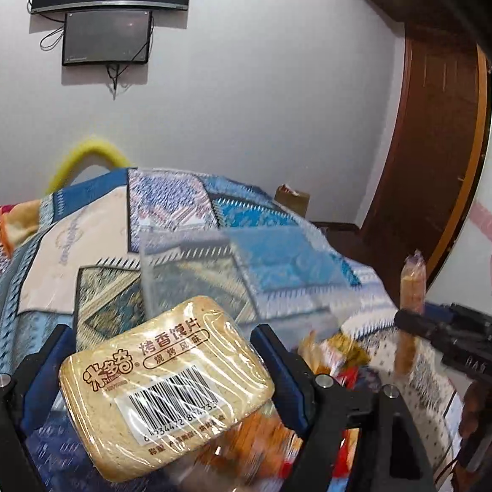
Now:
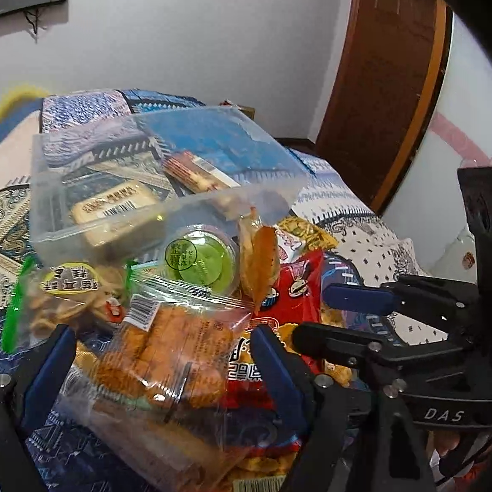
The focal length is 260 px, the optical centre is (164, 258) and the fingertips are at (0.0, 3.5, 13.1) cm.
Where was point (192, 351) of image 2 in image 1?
[265, 442]
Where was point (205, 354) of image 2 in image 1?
[273, 444]
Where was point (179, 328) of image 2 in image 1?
[258, 427]
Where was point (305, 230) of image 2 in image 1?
[347, 348]
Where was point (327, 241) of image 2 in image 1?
[363, 357]
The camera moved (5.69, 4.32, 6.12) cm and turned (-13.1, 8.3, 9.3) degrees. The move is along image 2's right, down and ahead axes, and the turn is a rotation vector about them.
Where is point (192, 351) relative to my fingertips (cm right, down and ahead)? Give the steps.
In image 1: (265, 442)
Lens distortion: too large to triangulate
Depth ≈ 12.3 cm
Right of the camera ≈ 1.4 cm
Down from the camera ≈ 4.7 cm
From the fingertips = (right, down, depth) - fingertips = (1.4, 4.7, 12.3) - (0.0, 3.5, 13.1) = (1.4, 1.2, -0.8) cm
Between the fingers? yes
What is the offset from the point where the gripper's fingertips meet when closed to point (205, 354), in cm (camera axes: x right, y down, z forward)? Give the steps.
In image 1: (273, 444)
Lens distortion: too large to triangulate
Depth ≈ 12.4 cm
Right of the camera ≈ 2.1 cm
Down from the camera ≈ 4.9 cm
From the fingertips = (right, down, depth) - fingertips = (2.1, 4.9, 12.4) - (0.0, 3.5, 13.1) = (2.1, 1.4, -0.7) cm
Between the fingers? maybe
